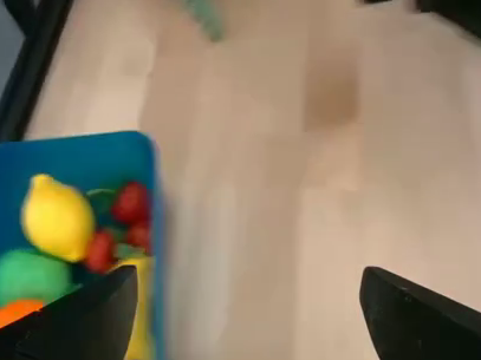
Keeping the camera still, which direction would the lemon have to move to be centred left-to-right in the image? Answer left or right. Right
In camera-relative terms, what left/right, up/down and forward/back movement carries the lemon at column 57, row 217 to the position of the tupperware at column 24, row 171? A rough figure will do. Left by 3 centimeters; up by 3 centimeters; forward by 2 centimeters
